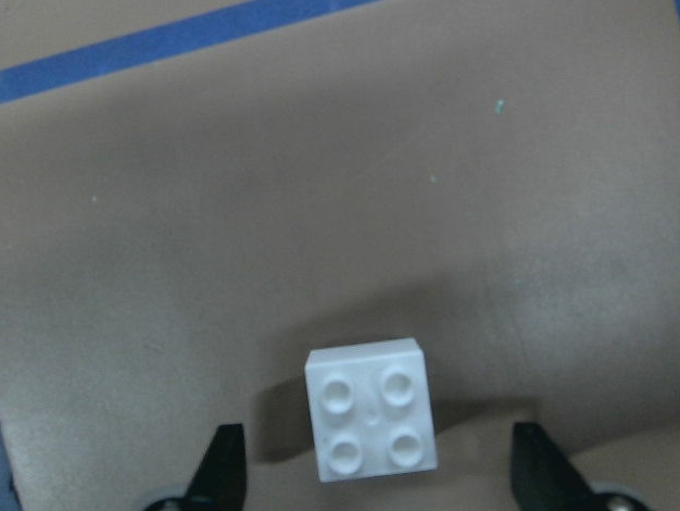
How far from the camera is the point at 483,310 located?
0.496 ft

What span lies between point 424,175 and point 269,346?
2.75 inches

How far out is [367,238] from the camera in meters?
0.152

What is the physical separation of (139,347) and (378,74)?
0.362 ft

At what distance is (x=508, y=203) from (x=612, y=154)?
0.034 meters

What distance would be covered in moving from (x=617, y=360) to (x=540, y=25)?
10.3 cm

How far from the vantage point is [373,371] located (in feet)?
0.443

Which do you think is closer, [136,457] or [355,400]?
[355,400]

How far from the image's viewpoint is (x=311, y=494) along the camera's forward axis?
0.508 ft

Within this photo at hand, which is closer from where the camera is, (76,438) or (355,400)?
(355,400)

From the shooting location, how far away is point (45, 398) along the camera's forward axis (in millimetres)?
156

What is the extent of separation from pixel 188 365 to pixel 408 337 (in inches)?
2.68

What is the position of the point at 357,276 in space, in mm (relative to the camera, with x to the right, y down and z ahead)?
(5, 6, 152)

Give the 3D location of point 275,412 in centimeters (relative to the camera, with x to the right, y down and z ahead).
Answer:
(-2.0, 4.8, 15.5)

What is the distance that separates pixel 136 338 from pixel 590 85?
0.515 ft

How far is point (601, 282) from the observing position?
0.492 ft

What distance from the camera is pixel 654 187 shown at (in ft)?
0.487

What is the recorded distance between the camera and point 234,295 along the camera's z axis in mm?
154

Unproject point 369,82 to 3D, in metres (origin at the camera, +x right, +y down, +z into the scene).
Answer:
(0.009, -0.052, 0.151)

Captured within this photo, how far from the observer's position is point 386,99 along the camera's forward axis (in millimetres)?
150
